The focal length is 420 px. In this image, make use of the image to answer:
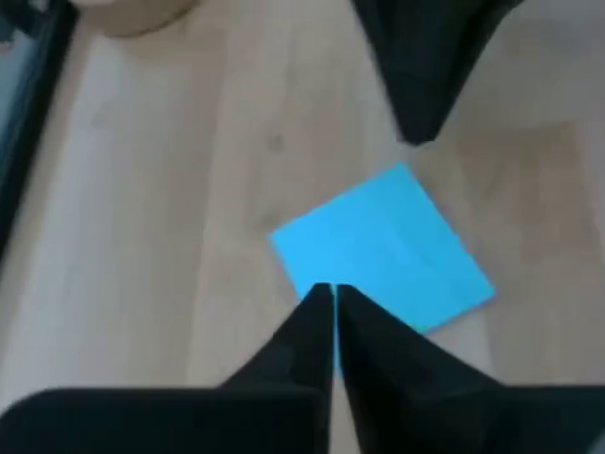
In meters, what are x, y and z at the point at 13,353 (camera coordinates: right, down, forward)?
(-0.176, 0.077, 0.246)

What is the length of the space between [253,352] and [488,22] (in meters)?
0.173

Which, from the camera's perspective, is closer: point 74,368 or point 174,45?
point 74,368

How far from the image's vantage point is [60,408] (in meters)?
0.035

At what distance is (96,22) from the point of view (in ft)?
1.100

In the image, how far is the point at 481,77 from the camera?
211 millimetres

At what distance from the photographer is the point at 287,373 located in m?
0.061

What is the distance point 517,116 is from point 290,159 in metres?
0.115

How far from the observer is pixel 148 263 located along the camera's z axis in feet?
0.779

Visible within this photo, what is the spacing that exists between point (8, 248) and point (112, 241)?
93mm

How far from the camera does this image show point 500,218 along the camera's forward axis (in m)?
0.182

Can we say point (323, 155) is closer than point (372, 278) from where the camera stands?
No

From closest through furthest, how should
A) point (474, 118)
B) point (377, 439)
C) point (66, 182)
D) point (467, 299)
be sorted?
point (377, 439) < point (467, 299) < point (474, 118) < point (66, 182)

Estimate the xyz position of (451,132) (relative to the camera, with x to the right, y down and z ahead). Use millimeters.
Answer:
(73, -46, 205)

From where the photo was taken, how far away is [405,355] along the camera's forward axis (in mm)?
67

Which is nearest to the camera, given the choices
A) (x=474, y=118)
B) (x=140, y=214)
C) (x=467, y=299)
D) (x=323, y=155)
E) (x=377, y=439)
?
(x=377, y=439)

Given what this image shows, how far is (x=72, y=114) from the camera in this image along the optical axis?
12.46 inches

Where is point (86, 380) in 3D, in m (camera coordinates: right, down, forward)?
(-0.118, 0.083, 0.222)

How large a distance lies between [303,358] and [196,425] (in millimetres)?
33

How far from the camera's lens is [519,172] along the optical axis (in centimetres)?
18.7

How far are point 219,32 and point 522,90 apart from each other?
0.661 ft

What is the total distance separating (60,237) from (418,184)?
0.228 meters
